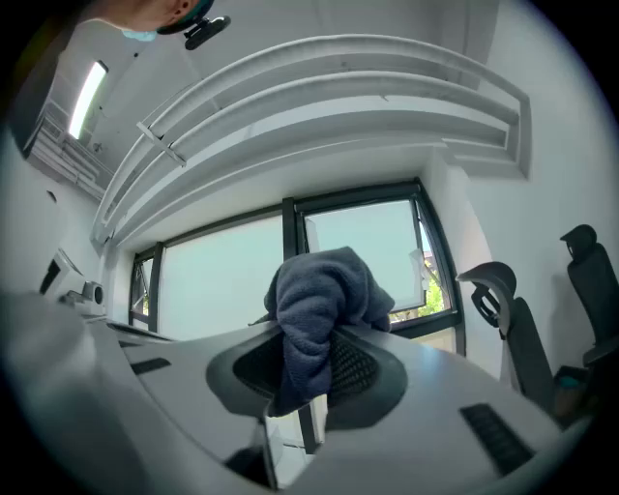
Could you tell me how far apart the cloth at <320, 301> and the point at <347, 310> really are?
about 0.9in
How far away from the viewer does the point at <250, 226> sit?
about 42.7in
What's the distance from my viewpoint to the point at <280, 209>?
about 39.6in
